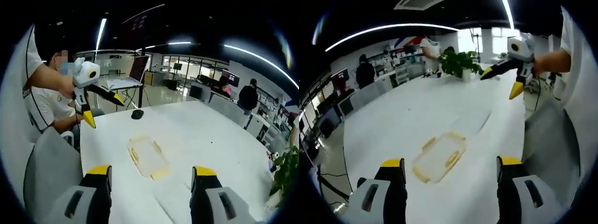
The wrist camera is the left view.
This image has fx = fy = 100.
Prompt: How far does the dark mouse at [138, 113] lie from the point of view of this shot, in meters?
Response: around 0.590 meters

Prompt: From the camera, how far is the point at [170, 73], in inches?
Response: around 200.6 inches

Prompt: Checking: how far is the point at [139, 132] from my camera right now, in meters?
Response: around 0.476 meters

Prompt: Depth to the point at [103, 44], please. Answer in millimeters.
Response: around 3656 millimeters

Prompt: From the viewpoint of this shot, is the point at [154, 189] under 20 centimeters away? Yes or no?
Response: no

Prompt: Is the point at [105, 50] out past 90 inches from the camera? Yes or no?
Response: yes

